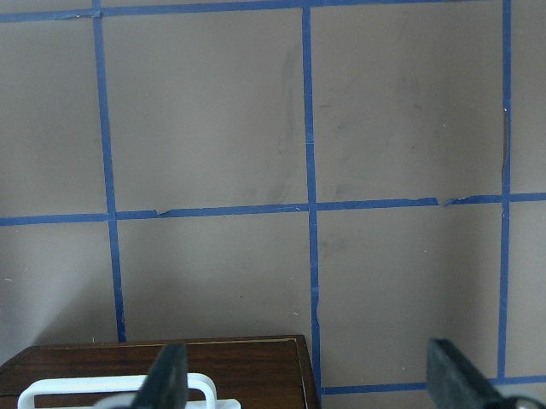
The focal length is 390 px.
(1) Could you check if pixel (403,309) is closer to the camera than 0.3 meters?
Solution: no
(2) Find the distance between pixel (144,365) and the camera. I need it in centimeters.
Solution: 44.1 centimeters, roughly.
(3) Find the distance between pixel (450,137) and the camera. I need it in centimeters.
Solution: Somewhere near 48.0 centimeters.
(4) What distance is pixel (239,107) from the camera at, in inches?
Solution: That's 18.6 inches.
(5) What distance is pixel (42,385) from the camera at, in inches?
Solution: I'd say 13.4 inches.
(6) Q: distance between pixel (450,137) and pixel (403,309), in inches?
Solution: roughly 8.8 inches
